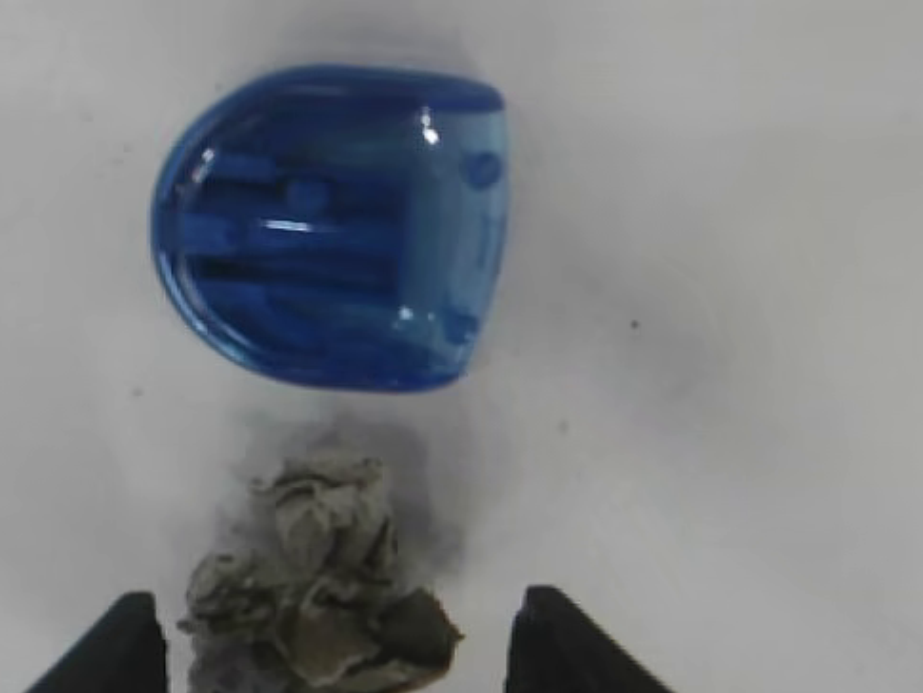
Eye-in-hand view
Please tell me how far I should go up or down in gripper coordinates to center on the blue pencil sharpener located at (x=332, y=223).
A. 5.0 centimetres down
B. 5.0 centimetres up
B.
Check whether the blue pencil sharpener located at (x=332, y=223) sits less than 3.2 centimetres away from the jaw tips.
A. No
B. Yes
A.
